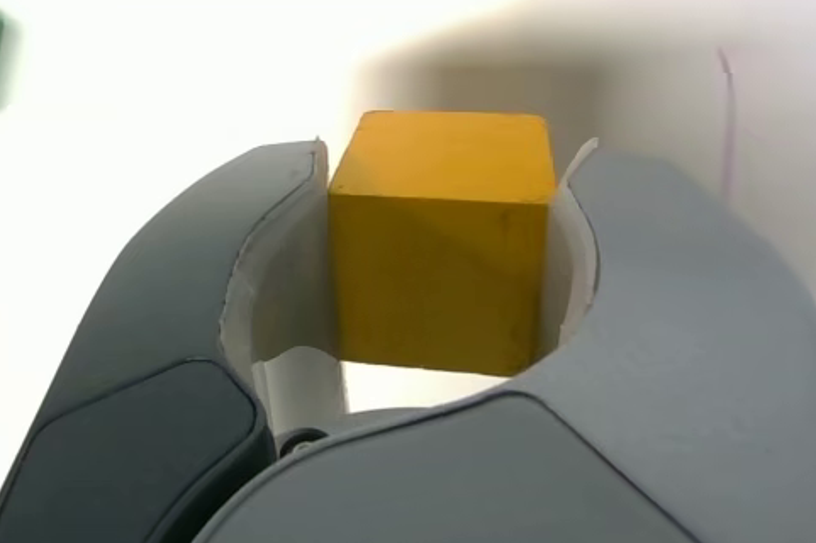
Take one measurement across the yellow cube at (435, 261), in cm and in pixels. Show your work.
Physical size ≈ 5.3 cm
Edge pixels: (427, 367), (448, 112)
Size in the image = √((448 − 427)² + (367 − 112)²) = 256 px
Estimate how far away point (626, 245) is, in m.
0.079
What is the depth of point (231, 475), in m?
0.065
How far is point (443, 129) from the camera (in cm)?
13.6
